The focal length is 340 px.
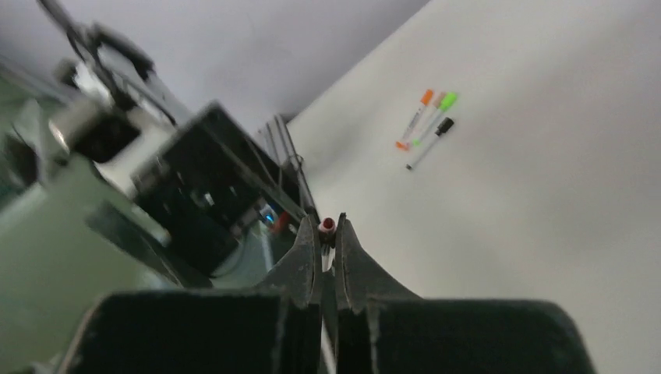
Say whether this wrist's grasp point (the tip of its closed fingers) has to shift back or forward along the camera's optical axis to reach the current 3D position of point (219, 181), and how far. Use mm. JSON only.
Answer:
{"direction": "forward", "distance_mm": 123}

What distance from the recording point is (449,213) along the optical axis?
46.5cm

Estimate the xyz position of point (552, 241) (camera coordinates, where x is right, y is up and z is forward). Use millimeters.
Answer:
(247, -61, 375)

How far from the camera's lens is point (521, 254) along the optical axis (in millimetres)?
385

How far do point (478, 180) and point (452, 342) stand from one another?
0.473 metres

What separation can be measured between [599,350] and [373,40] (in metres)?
0.760

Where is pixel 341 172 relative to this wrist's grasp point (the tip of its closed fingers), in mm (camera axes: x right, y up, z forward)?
(17, 44, 482)

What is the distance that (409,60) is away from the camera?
2.261 ft

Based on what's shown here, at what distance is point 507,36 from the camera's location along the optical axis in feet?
1.869

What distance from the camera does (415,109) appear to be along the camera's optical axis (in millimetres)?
605

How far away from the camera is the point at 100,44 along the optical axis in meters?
0.434

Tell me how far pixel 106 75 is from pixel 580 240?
579 mm

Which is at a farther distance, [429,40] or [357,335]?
[429,40]

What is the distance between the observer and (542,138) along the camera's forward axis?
443mm

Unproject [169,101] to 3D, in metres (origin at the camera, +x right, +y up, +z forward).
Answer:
(-0.261, 0.136, 0.533)

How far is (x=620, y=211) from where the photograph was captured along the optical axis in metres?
0.353

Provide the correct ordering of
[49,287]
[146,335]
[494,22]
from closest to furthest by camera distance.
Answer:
[146,335] < [494,22] < [49,287]

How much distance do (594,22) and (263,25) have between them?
0.615 metres

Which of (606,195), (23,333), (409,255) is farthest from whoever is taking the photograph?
(23,333)

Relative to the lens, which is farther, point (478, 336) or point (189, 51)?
point (189, 51)

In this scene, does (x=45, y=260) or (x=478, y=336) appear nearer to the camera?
(x=478, y=336)

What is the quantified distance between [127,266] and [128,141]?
0.963m

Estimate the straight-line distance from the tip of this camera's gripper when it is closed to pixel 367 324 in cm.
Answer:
10.8

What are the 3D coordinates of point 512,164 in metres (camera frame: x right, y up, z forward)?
(0.240, 0.031, 0.448)

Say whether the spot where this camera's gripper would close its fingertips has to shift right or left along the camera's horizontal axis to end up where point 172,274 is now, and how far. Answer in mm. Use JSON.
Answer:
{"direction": "left", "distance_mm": 108}

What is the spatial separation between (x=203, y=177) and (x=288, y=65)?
2.081 feet

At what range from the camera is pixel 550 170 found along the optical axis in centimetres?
41.6
